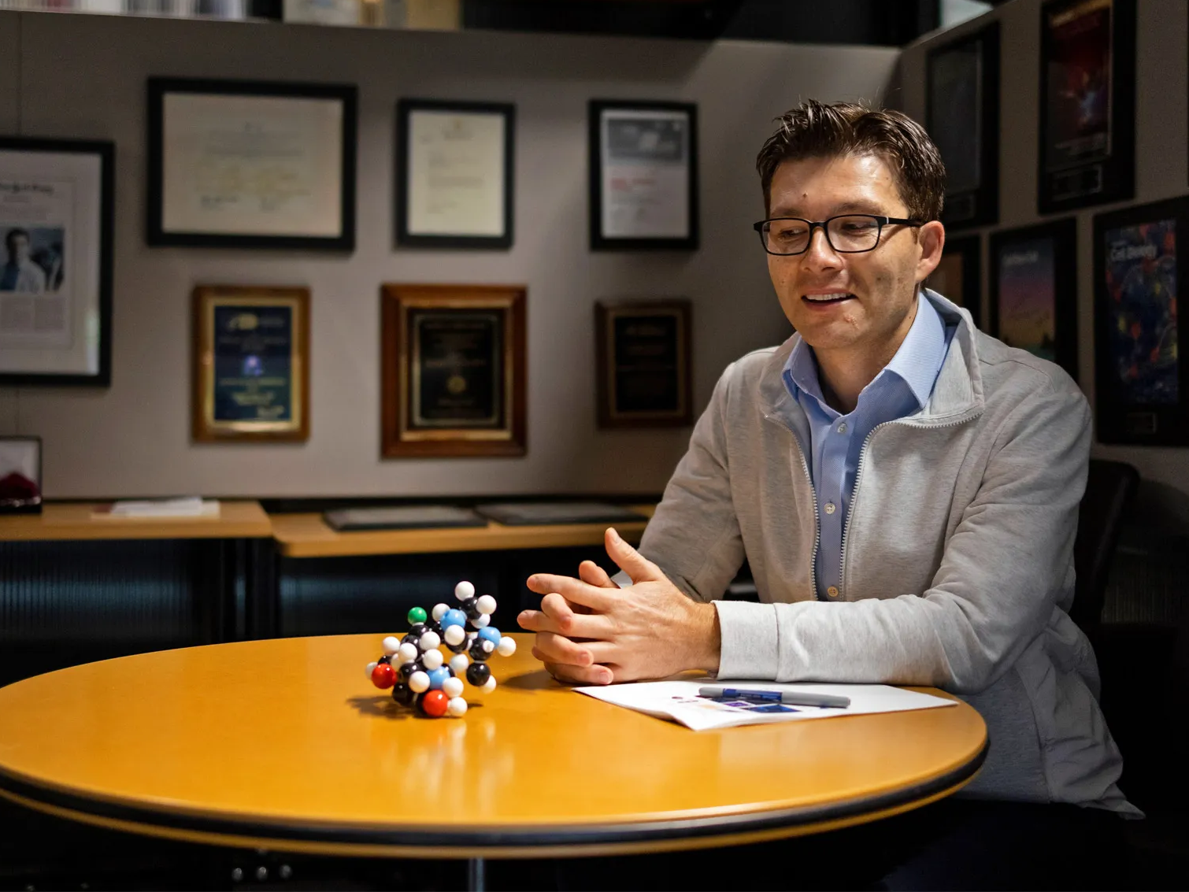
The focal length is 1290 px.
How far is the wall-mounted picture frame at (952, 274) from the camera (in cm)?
322.3
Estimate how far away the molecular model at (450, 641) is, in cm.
148.4
